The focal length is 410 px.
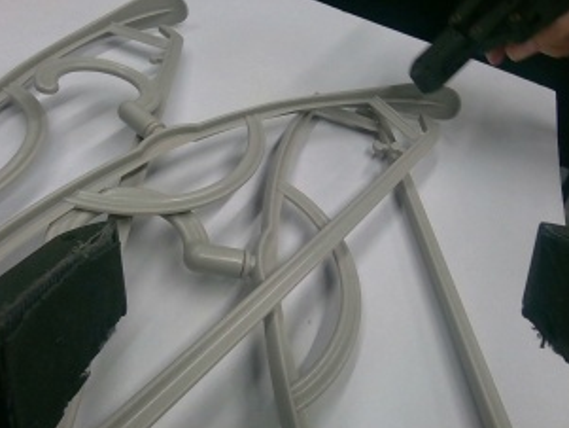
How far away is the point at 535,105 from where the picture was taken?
0.398 metres

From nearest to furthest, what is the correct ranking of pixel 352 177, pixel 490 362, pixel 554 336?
pixel 554 336 < pixel 490 362 < pixel 352 177

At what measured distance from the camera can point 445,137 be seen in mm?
321

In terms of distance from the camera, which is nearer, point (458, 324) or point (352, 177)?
point (458, 324)

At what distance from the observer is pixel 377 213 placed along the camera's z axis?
0.244 m

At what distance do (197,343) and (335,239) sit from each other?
0.275 ft

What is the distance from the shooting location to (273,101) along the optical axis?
30.8cm

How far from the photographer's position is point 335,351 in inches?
6.45

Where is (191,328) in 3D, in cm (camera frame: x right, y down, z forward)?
(-3.8, 4.8, 17.1)

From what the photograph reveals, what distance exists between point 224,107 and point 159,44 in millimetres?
76

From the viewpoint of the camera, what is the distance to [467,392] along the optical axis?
0.577 ft

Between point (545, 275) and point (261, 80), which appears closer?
point (545, 275)

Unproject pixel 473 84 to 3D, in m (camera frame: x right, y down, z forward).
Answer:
(0.187, -0.128, 0.401)

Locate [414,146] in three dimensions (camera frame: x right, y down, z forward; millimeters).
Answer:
(91, -47, 283)

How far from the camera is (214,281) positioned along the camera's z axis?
0.189 meters

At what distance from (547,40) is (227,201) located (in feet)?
0.728

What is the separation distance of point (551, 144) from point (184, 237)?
0.330m

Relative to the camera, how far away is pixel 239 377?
161 millimetres

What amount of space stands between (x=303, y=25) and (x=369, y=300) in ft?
1.064

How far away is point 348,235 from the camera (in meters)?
0.226

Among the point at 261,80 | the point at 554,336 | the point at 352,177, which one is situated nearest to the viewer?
the point at 554,336
